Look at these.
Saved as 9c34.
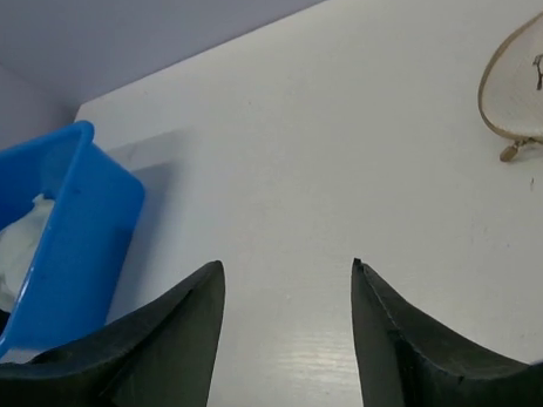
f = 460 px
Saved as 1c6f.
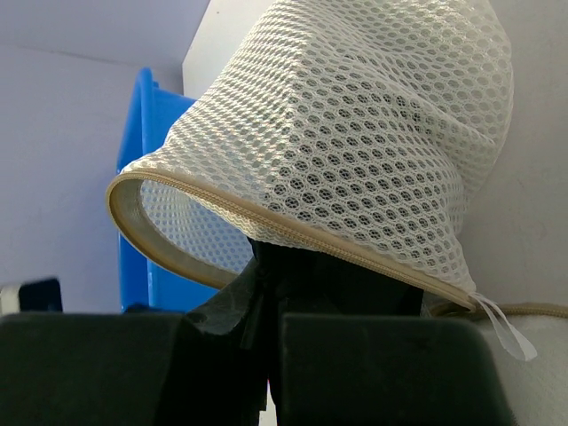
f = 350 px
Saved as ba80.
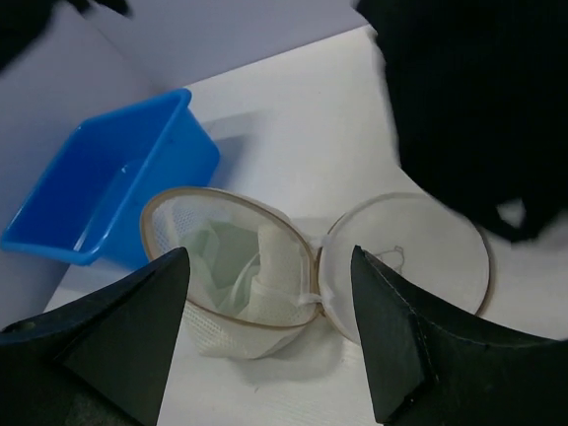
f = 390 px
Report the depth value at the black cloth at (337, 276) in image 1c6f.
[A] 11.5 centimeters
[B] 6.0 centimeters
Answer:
A
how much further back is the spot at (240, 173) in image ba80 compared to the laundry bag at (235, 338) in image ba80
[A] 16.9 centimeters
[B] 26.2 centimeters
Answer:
B
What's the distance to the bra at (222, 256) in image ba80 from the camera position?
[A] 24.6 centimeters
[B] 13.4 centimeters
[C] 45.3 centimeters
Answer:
C
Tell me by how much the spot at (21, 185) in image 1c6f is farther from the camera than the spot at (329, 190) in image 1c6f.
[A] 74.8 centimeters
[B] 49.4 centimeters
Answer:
B
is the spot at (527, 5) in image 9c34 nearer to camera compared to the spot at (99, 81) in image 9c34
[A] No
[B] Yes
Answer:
B
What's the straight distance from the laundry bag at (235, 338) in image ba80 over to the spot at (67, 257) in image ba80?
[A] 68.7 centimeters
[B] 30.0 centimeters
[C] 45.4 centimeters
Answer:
B
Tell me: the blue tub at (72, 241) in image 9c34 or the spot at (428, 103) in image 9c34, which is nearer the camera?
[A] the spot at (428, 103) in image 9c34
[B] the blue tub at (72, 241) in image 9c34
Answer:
A
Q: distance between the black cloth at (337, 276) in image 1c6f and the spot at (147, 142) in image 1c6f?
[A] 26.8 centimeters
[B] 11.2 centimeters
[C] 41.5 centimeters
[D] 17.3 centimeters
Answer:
A
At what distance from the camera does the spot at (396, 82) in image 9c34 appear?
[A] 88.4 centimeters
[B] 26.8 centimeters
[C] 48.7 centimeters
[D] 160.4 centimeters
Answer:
C
